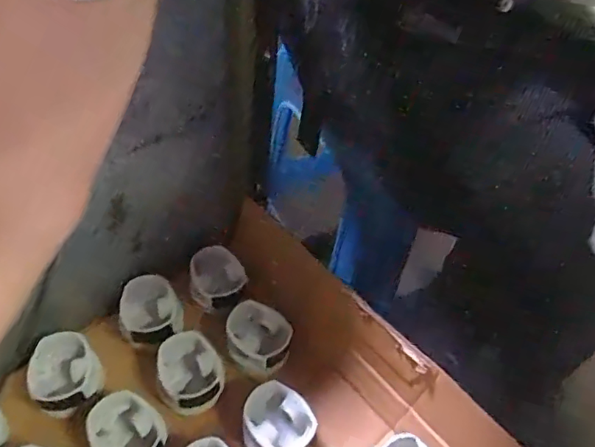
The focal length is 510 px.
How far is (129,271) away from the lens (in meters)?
0.613

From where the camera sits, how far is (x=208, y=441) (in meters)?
0.509

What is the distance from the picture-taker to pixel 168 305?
61.1 centimetres

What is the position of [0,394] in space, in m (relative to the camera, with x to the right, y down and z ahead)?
(-0.303, 0.175, 0.524)

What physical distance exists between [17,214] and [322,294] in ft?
1.454

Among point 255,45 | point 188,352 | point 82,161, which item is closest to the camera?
point 82,161

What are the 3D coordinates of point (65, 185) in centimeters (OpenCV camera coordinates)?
(-13.1, -2.2, 29.2)

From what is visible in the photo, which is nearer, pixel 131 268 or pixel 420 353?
pixel 420 353

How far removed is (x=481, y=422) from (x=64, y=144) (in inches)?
17.80

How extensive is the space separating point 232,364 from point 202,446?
11.2cm

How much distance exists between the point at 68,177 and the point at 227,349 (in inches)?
14.62

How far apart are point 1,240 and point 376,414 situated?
453 mm

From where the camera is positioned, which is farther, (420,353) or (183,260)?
(183,260)

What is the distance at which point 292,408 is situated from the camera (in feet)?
1.804

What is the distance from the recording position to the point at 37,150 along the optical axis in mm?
260

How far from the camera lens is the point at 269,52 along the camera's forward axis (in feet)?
1.619

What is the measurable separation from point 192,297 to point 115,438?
0.181m

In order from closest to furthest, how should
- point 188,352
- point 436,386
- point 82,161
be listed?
point 82,161 < point 436,386 < point 188,352

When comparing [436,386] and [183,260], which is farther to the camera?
[183,260]

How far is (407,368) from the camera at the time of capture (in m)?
0.559

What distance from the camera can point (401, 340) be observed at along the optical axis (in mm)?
549

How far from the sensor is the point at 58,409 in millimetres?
541

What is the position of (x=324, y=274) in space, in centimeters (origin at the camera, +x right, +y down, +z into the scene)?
(3.6, 6.7, 67.9)
